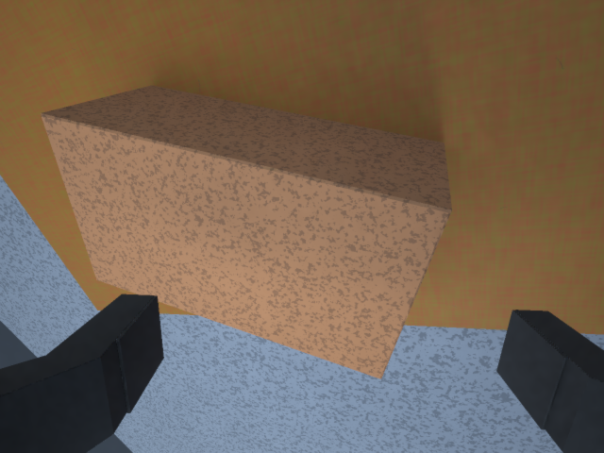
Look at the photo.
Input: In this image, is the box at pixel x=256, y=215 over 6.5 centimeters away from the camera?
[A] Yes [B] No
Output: [A]
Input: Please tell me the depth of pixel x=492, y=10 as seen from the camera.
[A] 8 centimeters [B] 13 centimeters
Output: [B]
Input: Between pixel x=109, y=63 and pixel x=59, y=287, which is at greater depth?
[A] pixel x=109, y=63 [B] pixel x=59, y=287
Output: [B]
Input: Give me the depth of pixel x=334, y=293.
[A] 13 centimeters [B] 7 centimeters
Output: [A]
